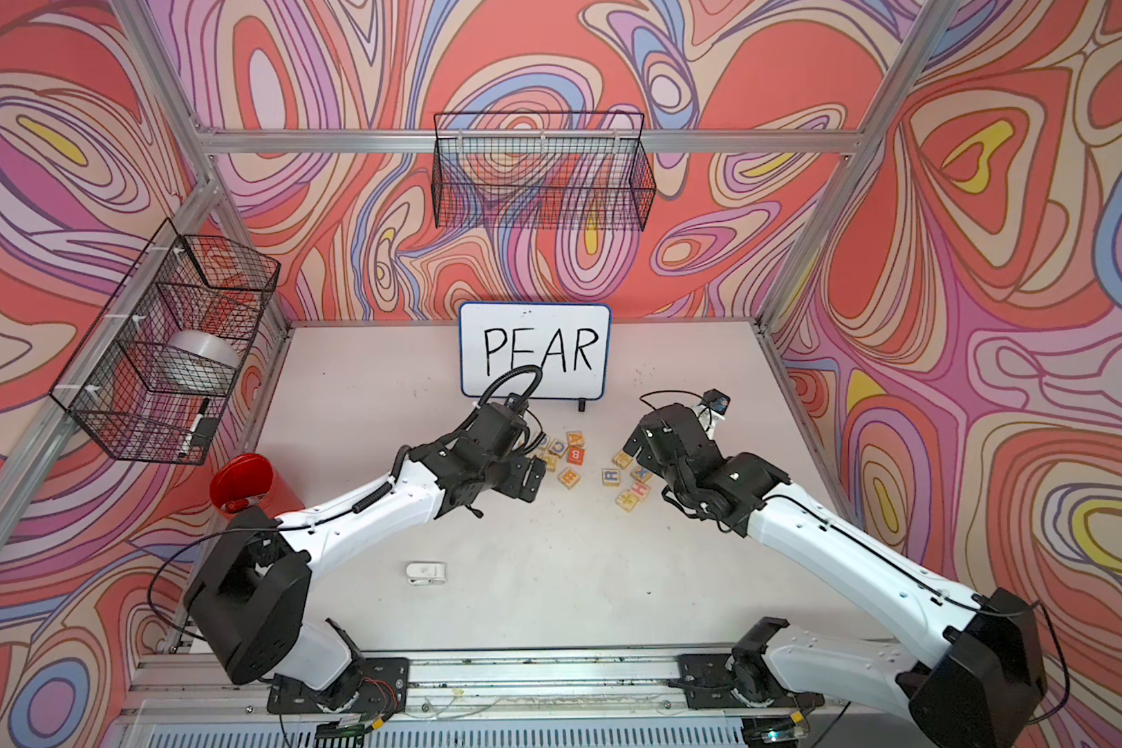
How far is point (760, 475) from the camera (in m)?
0.563
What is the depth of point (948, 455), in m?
0.747
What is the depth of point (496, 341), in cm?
101.8
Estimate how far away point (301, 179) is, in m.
0.985
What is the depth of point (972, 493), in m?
0.715
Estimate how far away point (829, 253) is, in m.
1.039
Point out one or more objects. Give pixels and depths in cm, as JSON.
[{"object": "white tape roll in basket", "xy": [213, 362], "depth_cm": 71.4}]
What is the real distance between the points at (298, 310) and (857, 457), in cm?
124.0
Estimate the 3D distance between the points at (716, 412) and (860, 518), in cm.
50.2
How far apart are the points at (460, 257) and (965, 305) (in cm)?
87.2
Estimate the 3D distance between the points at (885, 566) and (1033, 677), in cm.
12.6
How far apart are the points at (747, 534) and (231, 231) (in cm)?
105.8
